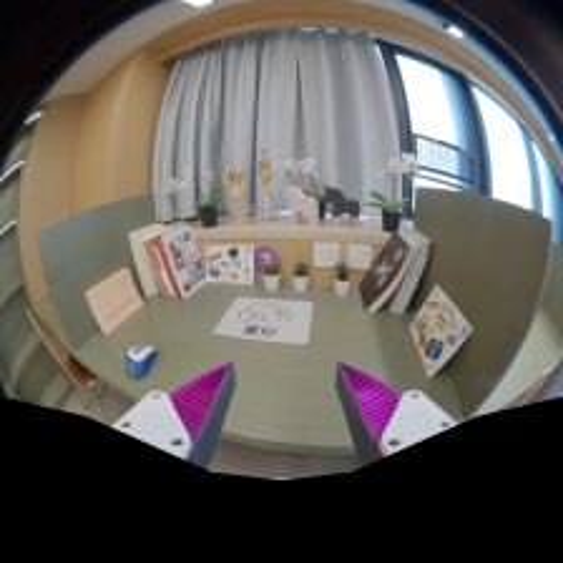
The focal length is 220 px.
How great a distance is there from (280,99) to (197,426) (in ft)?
4.253

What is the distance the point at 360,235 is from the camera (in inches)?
28.06

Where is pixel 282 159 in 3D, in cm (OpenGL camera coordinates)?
(0.4, 62.2, -100.9)

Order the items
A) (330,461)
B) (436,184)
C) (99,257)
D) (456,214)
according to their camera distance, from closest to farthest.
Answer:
(456,214) < (99,257) < (330,461) < (436,184)

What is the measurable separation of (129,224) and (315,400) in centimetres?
83.2

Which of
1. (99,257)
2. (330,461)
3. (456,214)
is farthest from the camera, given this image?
(330,461)

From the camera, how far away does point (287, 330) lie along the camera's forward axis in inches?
22.86

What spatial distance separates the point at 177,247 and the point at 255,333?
430 millimetres

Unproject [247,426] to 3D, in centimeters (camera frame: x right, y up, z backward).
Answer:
(-6.1, -25.7, -32.4)

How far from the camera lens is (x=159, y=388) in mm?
384

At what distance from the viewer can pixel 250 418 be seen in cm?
34.0

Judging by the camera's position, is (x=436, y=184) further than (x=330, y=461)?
Yes

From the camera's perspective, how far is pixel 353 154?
0.919 meters

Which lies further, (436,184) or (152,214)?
(436,184)

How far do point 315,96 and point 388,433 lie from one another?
50.52 inches

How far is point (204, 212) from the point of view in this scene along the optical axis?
83.8 centimetres

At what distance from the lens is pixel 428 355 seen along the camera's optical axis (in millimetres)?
415

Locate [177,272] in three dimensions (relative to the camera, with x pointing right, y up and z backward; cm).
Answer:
(-36.9, 2.8, -71.4)

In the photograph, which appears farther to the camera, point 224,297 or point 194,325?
point 224,297

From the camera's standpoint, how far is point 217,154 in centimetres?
106.6

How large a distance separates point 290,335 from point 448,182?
1282 mm

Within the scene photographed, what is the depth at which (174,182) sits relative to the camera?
2.488 ft

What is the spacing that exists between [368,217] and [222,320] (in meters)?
0.810
